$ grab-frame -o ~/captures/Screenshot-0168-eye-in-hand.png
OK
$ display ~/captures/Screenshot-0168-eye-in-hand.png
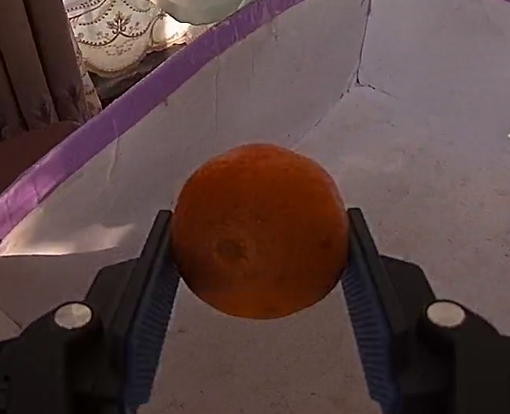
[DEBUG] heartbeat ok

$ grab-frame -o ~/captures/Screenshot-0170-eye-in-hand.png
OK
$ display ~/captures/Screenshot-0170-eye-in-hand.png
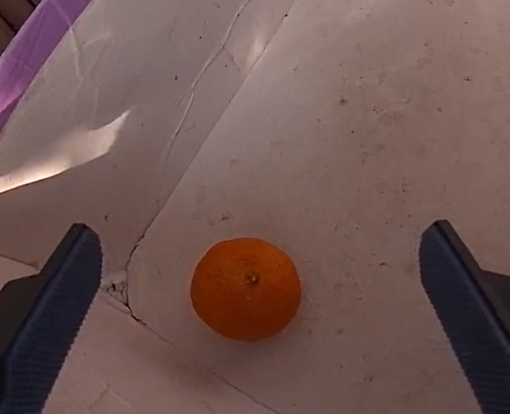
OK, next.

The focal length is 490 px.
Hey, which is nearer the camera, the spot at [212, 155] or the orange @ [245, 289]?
the orange @ [245, 289]
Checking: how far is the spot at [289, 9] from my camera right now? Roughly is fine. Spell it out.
two hundred fifty millimetres
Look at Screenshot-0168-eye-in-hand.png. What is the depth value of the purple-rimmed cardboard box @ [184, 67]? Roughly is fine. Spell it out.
two hundred six millimetres
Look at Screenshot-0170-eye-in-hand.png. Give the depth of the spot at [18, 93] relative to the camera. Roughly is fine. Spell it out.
one hundred forty millimetres
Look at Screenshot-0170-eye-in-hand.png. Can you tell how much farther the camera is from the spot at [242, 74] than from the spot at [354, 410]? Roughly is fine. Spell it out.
fifty-nine millimetres
